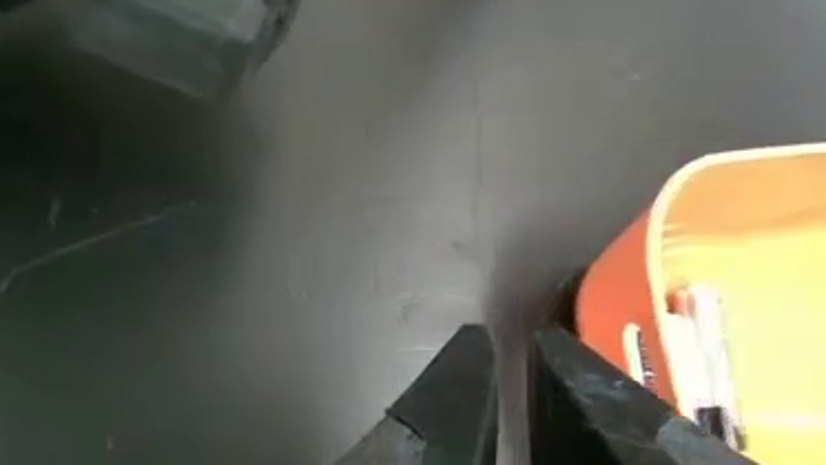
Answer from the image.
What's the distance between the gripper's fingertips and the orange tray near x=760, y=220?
0.154 m

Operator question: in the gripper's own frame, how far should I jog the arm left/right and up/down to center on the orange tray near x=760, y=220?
0.094 m to the right, then 0.021 m down

